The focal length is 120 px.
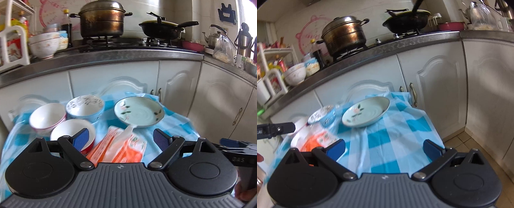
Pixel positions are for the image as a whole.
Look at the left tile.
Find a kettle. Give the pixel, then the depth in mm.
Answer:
(213, 36), 621 mm

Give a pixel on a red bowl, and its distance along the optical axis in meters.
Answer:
(70, 130), 0.263 meters

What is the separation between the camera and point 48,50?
0.307 metres

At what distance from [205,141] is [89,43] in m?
0.656

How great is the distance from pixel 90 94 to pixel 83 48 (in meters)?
0.192

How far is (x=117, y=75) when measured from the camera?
460 mm

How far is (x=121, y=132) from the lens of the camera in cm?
21.3

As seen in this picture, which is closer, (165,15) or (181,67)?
(181,67)

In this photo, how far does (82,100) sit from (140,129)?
20.7 cm

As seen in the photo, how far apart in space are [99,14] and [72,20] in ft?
1.133

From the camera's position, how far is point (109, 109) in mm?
414

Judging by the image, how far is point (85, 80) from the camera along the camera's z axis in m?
0.417

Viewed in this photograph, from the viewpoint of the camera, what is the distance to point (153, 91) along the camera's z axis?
22.92 inches

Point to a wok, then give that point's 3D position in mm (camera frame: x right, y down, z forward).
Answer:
[160, 28], at (223, -440, 585)

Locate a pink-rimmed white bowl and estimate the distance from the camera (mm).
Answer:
(47, 117), 303 mm

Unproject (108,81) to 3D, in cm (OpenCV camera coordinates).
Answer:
(-5.7, -8.2, 45.7)

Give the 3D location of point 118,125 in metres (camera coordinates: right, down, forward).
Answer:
(-0.014, 0.069, 0.346)

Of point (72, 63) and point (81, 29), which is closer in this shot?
point (72, 63)

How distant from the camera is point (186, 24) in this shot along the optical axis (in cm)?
45.1

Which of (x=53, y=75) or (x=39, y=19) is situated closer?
(x=53, y=75)

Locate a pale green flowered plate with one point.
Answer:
(139, 112)

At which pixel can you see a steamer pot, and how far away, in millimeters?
[103,19], 449 millimeters

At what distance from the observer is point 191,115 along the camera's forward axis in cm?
81.2
